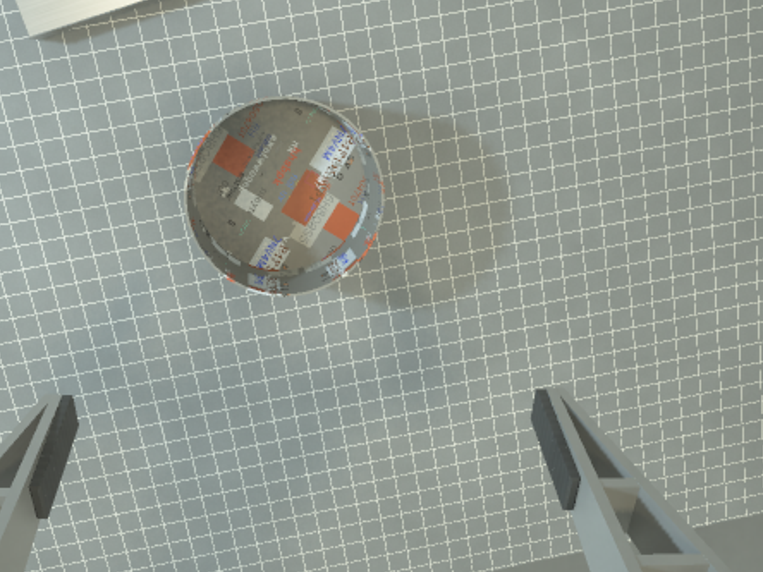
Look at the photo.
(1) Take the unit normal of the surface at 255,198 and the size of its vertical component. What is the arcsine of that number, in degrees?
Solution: 90
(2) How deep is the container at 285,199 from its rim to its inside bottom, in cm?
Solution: 4.1
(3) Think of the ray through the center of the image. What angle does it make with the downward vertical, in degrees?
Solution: 17
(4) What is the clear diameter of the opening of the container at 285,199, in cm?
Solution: 7.6
